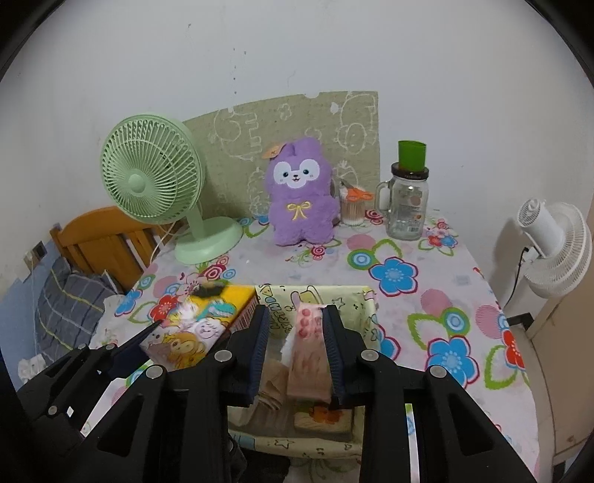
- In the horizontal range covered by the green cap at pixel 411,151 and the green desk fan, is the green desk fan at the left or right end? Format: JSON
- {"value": "left"}
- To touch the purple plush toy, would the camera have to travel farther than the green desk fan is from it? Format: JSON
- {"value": "yes"}
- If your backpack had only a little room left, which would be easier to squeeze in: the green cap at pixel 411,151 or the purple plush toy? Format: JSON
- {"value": "the green cap"}
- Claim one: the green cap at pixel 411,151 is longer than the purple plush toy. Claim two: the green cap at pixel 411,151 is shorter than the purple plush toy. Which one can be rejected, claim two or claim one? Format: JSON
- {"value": "claim one"}
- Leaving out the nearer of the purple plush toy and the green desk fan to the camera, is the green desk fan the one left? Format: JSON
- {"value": "no"}
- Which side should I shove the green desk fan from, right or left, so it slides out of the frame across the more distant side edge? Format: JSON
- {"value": "left"}
